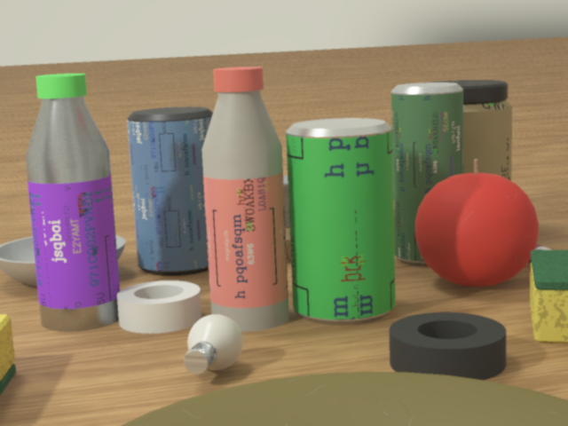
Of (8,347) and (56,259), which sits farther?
(56,259)

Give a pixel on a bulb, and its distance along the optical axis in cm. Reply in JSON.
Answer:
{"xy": [213, 344], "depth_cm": 51.6}

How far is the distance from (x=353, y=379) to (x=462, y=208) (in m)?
0.215

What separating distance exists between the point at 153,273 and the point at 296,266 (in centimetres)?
16.8

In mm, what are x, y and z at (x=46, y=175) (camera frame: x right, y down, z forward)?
(-145, -23, 594)

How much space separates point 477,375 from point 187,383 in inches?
5.96

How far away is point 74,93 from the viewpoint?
23.55 inches

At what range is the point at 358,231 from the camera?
0.588 meters

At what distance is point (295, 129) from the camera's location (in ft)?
1.949

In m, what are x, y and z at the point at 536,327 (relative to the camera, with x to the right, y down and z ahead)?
(0.144, 0.065, 0.554)

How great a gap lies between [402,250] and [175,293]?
7.45 inches

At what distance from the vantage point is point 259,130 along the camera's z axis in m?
0.583

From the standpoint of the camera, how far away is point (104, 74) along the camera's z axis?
143.61 inches

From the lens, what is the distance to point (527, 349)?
21.56 inches

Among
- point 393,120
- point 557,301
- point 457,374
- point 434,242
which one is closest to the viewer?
point 457,374

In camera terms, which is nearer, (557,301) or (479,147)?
(557,301)

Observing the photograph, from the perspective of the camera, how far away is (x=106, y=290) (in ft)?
2.027

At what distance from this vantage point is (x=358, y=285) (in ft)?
1.949
